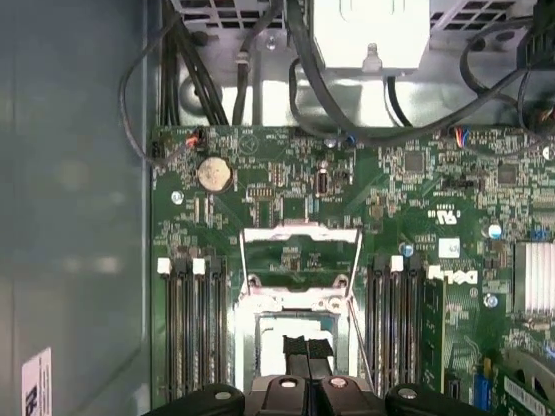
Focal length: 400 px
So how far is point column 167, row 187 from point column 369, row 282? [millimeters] 139
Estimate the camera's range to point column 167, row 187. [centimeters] 24.8
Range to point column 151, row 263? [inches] 9.8
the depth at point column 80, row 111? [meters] 0.167
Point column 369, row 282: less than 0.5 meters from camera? Yes.
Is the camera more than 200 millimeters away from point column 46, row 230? No.
